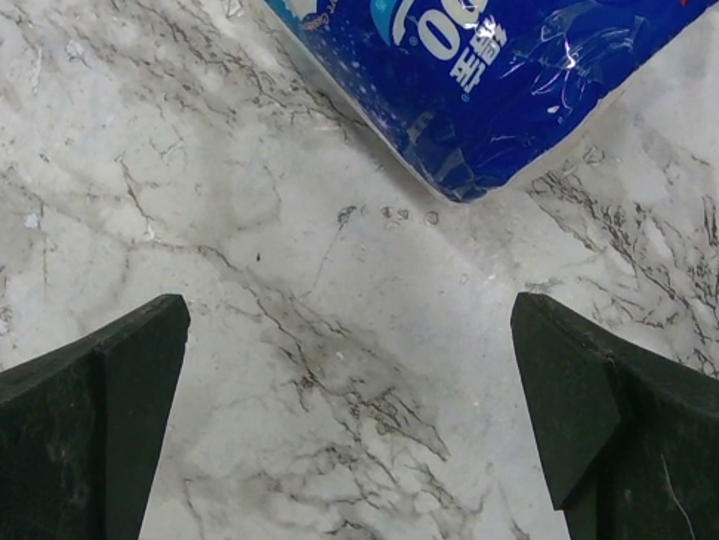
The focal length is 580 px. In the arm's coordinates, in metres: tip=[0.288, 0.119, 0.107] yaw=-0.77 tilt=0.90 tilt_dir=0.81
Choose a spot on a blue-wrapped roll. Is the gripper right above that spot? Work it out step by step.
Blue-wrapped roll: pixel (491, 9)
Spot straight below the gripper: (355, 280)
Gap right in the image: about 0.035 m
Gap up in the image: about 0.073 m
Image right, in the arm's axes = (cos(yaw), sin(yaw)) = (cos(-0.77), sin(-0.77)) = (0.718, -0.696)
Image up, in the arm's axes = (-sin(yaw), cos(yaw)) = (0.696, 0.718)
Move = gap right * image right + gap up * image up = 0.035 * (0.718, -0.696) + 0.073 * (0.696, 0.718) = (0.076, 0.028) m
New position = tip + move = (0.288, 0.119) + (0.076, 0.028) = (0.364, 0.147) m
Length of the move = sqrt(0.076^2 + 0.028^2) = 0.081 m
Lined up (within 0.02 m)? 0.081 >= 0.02, so no
